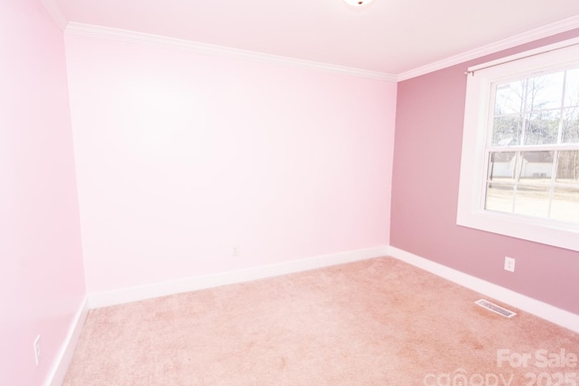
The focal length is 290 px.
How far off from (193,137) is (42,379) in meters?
2.01

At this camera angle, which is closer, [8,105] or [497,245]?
[8,105]

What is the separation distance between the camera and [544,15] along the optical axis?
7.20ft

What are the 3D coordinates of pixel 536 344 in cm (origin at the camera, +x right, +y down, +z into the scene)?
(178, 110, 214)

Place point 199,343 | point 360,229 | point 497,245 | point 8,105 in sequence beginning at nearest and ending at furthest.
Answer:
1. point 8,105
2. point 199,343
3. point 497,245
4. point 360,229

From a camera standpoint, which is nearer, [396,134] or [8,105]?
[8,105]

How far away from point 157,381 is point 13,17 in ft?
7.00

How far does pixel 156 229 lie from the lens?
106 inches

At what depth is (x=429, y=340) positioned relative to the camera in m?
2.15

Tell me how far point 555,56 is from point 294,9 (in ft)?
6.93

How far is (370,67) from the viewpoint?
3388 millimetres

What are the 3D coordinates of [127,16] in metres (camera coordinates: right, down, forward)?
(-1.22, -1.32, 2.14)

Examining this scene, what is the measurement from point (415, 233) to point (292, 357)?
2368mm

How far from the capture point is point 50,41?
6.38 feet

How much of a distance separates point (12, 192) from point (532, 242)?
12.0 feet

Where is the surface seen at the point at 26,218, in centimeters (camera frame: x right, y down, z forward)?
(-133, 13, 142)

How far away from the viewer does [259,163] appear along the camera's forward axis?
3.08 meters

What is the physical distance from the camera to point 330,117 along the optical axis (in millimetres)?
3430

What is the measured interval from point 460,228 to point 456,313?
3.18ft

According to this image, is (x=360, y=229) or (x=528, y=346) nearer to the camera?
(x=528, y=346)

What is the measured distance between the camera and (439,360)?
1.94 m

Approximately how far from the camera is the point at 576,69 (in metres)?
2.35

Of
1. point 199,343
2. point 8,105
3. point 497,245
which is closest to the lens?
point 8,105
